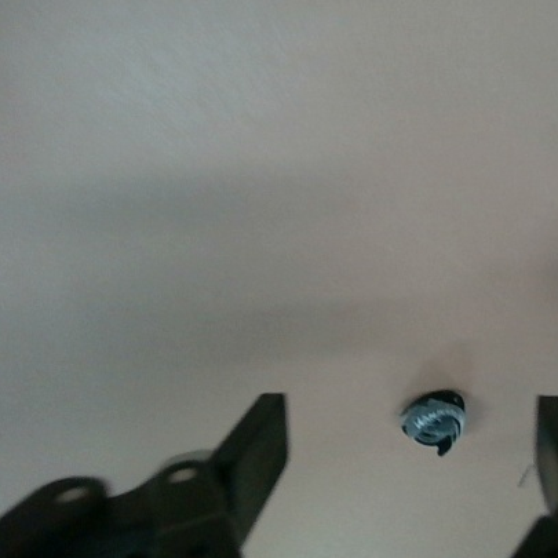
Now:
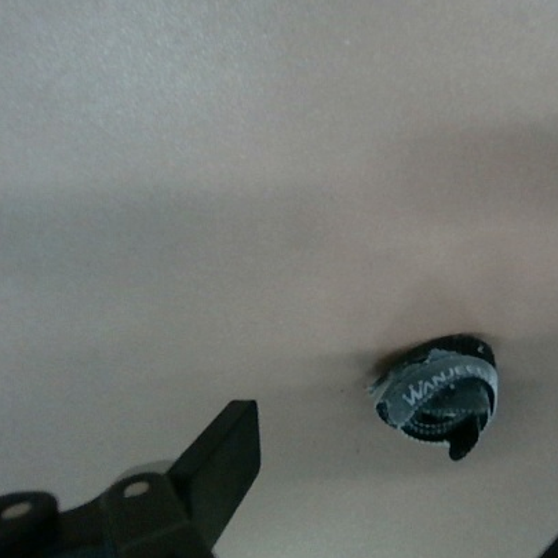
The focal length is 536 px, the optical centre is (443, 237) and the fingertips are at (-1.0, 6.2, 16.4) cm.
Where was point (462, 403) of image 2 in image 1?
[443, 429]
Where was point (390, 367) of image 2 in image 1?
[409, 405]
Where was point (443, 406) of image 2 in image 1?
[434, 430]
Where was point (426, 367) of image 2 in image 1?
[426, 408]
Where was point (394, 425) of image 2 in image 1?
[410, 436]
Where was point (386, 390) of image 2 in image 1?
[406, 418]
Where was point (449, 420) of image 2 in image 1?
[437, 437]
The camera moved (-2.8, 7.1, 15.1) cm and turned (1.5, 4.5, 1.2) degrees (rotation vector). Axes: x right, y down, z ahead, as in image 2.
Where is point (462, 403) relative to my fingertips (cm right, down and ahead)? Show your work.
Same point in image 1: (443, 429)
Lens distortion: small
With the camera's turn undone = (443, 429) rotated by (-1.5, -4.5, -1.2) degrees = (405, 446)
Disparity in x = 405 − 462 = -57 px
Pixels from centre = 405 − 443 = -38 px
Depth = (focal length × move right − pixels from centre × move ahead) / disparity = (536 × (-2.8) − (-38) × 15.1) / (-57) = (-1500.8 − (-573.8)) / (-57) = -927 / (-57) = 16.3 cm
Right of the camera = (x − centre x) × depth / focal length = (462 − 443) × 16.3 / 536 = 0.6 cm
Down from the camera = (y − centre y) × depth / focal length = (403 − 237) × 16.3 / 536 = 5.0 cm
Offset = (right, down, depth) − fingertips = (0.6, 5.0, 16.3) − (-1.0, 6.2, 16.4) = (1.6, -1.2, -0.1) cm
Between the fingers? maybe
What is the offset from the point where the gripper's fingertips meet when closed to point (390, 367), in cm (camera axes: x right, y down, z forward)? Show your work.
Same point in image 1: (409, 405)
Lens distortion: small
With the camera's turn undone = (409, 405) rotated by (-1.5, -4.5, -1.2) degrees = (370, 423)
Disparity in y = 423 − 367 = 56 px
Pixels from centre = 423 − 237 = 186 px
Depth = (focal length × move down − pixels from centre × move ahead) / disparity = (536 × 7.1 − 186 × 15.1) / 56 = (3805.6 − 2808.6) / 56 = 997 / 56 = 17.8 cm
Right of the camera = (x − centre x) × depth / focal length = (390 − 443) × 17.8 / 536 = -1.8 cm
Down from the camera = (y − centre y) × depth / focal length = (367 − 237) × 17.8 / 536 = 4.3 cm
Offset = (right, down, depth) − fingertips = (-1.8, 4.3, 17.8) − (-1.0, 6.2, 16.4) = (-0.8, -1.9, 1.4) cm
Between the fingers? no
